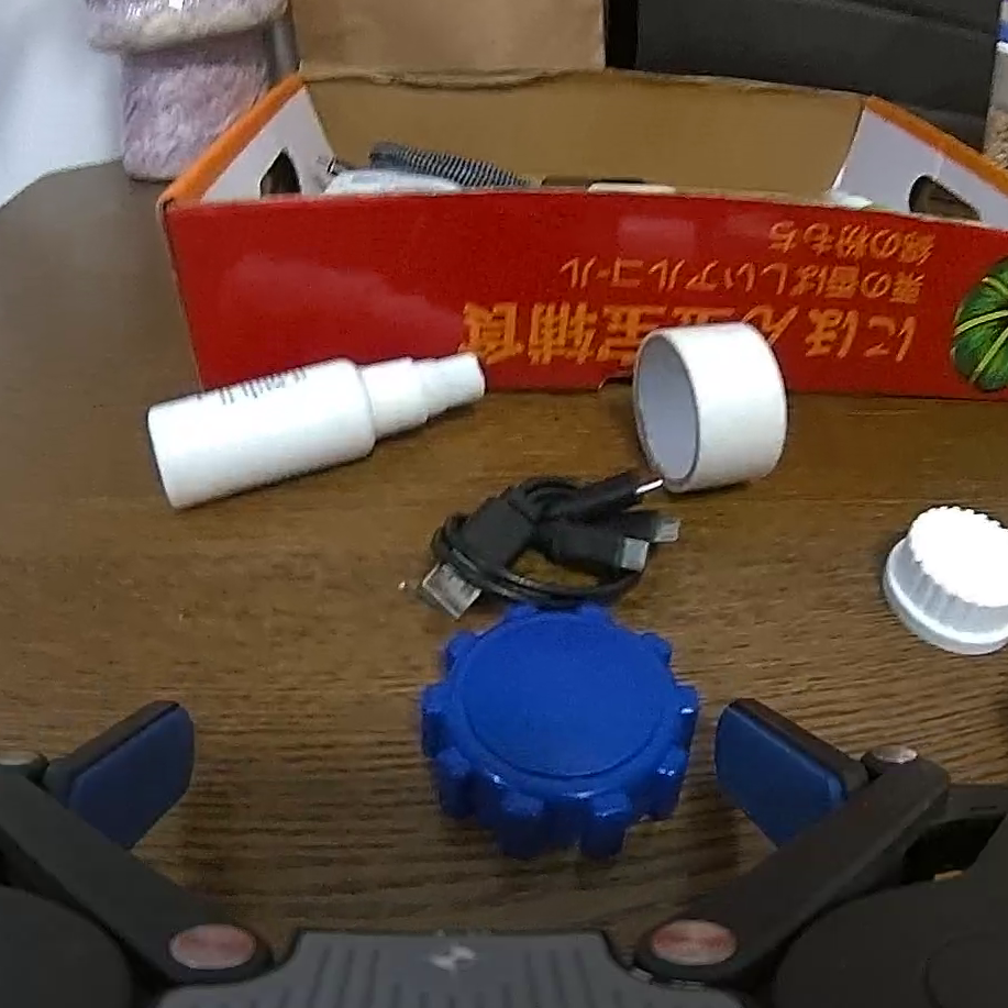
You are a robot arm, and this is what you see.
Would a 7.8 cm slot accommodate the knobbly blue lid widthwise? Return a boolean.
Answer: True
